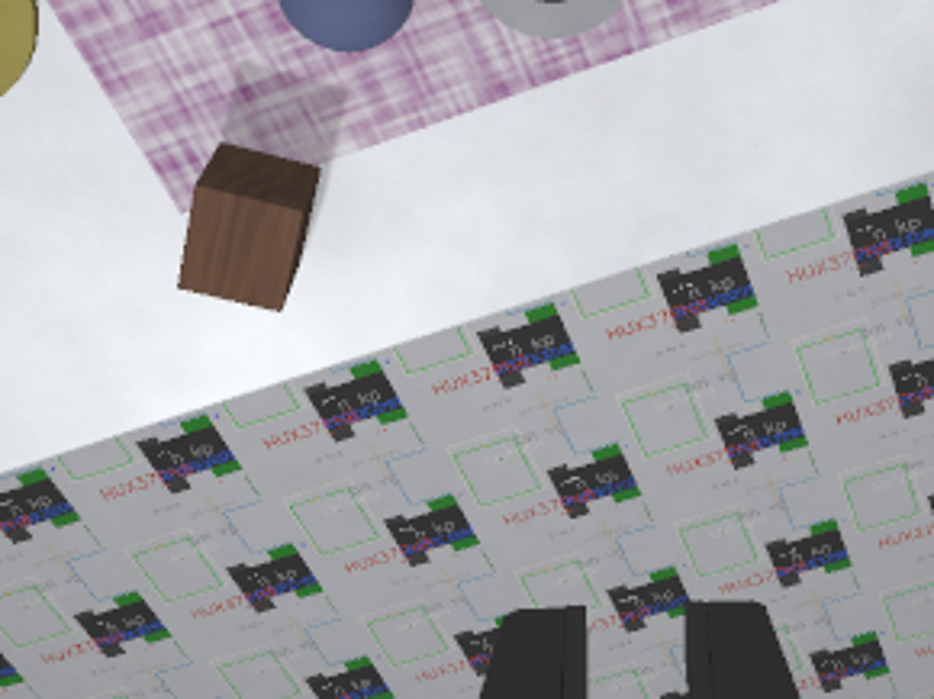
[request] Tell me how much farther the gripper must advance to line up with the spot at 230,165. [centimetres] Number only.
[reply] 30.6
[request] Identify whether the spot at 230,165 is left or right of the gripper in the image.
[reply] left
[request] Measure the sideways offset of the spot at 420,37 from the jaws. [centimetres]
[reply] left by 6.9
